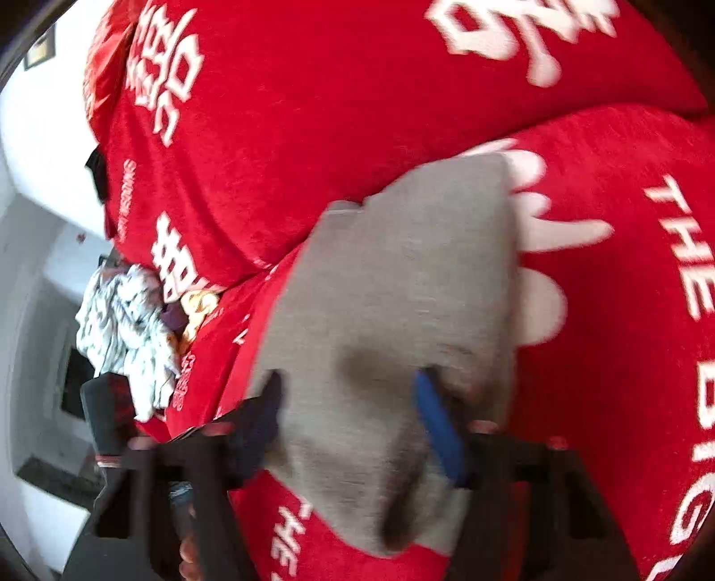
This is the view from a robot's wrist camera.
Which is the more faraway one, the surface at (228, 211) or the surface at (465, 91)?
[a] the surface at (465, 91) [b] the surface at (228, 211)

b

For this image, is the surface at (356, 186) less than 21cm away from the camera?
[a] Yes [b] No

b

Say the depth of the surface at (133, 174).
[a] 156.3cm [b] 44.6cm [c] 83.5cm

b

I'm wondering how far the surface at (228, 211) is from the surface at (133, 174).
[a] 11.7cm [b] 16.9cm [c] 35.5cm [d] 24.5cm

c

